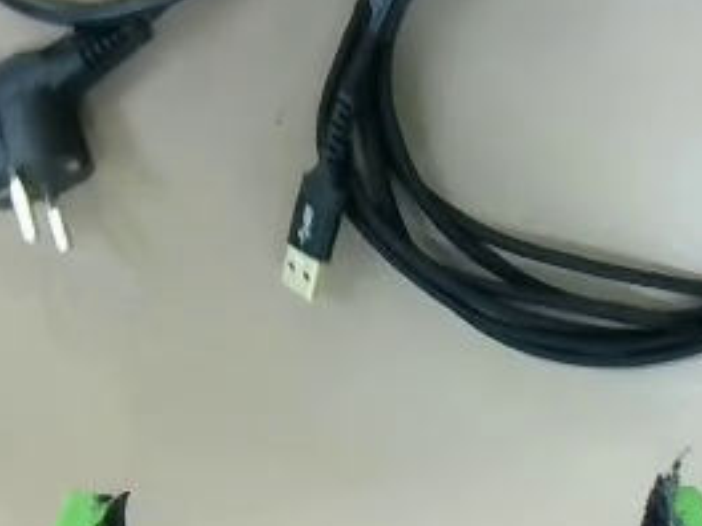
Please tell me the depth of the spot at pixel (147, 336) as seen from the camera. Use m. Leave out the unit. 0.287
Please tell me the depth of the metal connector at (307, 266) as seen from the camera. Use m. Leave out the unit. 0.259
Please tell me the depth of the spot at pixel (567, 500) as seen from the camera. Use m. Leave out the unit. 0.277
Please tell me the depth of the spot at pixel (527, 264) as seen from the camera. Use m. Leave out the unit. 0.264
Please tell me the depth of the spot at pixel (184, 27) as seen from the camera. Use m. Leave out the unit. 0.264
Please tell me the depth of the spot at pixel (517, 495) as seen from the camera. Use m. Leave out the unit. 0.279
